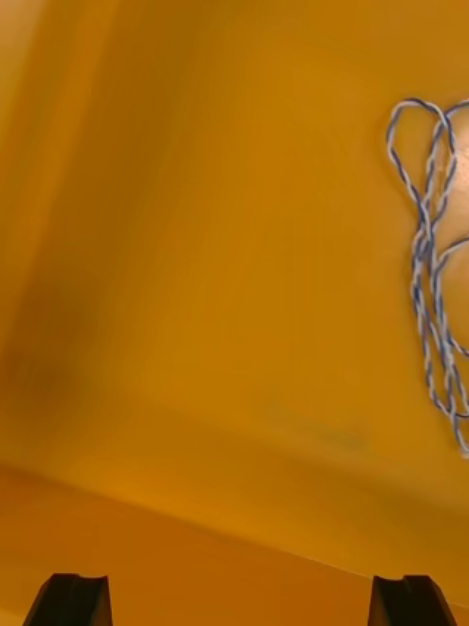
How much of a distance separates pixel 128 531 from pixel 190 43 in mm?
187

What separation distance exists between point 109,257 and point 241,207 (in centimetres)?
5.2

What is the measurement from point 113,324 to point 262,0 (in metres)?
0.126

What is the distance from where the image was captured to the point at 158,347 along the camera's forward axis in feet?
0.747

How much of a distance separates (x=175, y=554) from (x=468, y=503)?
132mm

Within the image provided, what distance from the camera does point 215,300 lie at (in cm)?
22.3

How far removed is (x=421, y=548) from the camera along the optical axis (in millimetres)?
265

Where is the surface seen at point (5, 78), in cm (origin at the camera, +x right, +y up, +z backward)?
(-5.6, 5.7, -14.0)

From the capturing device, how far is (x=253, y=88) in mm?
199

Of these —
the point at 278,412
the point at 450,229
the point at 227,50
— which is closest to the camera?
the point at 227,50

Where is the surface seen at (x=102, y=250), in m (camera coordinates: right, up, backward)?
(-0.049, 0.023, -0.215)

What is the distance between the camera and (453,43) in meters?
0.197

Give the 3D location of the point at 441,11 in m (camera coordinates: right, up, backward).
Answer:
(0.070, 0.103, -0.194)

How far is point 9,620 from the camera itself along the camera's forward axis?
0.189 metres

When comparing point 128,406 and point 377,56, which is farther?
point 128,406

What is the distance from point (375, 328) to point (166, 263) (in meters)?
0.085

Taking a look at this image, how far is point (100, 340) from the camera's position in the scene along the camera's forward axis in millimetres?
226

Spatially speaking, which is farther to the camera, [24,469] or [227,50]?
[24,469]

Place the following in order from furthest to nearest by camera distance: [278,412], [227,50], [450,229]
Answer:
[278,412] > [450,229] > [227,50]

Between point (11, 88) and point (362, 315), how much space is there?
5.76 inches

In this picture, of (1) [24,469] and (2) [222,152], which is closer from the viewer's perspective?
(2) [222,152]

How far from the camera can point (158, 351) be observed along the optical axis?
0.749 ft

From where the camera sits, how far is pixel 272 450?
0.245 m
